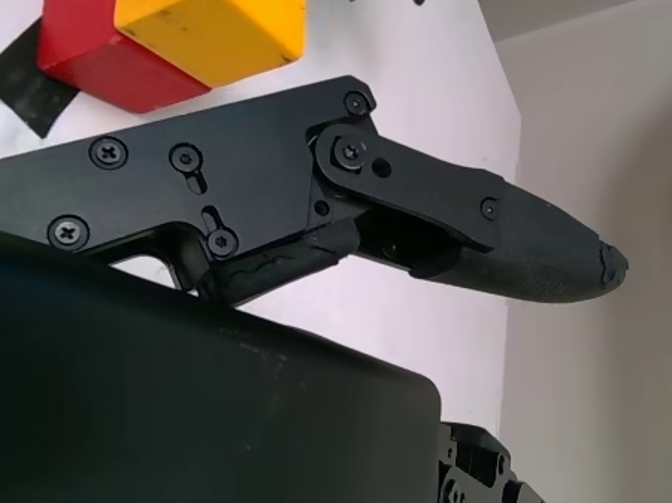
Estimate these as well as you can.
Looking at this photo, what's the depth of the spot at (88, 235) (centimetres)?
7.4
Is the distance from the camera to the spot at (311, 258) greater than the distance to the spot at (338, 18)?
No.
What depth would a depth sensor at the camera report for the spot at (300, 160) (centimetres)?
9.0
